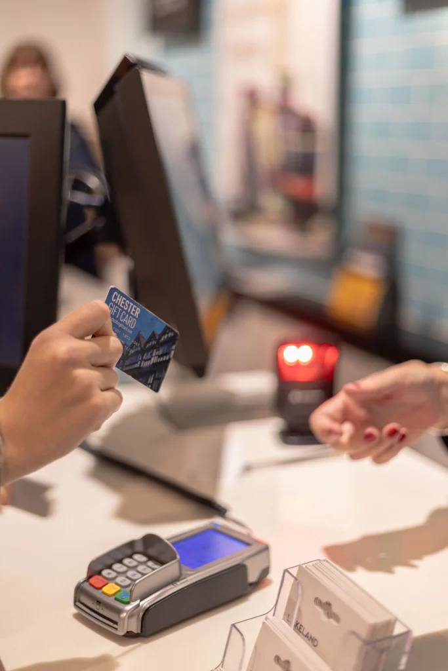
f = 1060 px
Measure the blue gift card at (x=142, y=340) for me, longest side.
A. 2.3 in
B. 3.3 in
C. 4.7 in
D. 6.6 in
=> B. 3.3 in
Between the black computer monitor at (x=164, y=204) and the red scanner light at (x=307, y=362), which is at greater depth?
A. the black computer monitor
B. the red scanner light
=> B. the red scanner light
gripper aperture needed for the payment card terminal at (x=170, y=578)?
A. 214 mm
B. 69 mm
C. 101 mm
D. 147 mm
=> B. 69 mm
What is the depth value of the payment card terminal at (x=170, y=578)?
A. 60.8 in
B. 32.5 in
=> B. 32.5 in
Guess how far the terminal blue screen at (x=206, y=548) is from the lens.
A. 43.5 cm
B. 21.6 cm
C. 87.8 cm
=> C. 87.8 cm
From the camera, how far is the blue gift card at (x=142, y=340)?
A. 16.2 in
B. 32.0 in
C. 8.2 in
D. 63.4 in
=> B. 32.0 in
